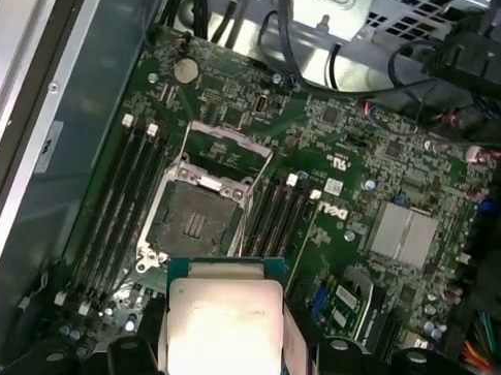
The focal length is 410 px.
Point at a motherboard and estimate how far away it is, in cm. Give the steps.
Location: (222, 161)
Endpoints: (94, 170), (453, 305)
Size in pixels = sqrt((453 - 94)^2 + (305 - 170)^2) = 384 px
True size: about 31.2 cm
Depth = focal length * true size / size in pixels = 410 * 31.2 / 384 = 33.3 cm
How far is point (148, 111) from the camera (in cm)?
33.5
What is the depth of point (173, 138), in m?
0.334
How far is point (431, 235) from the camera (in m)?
0.324
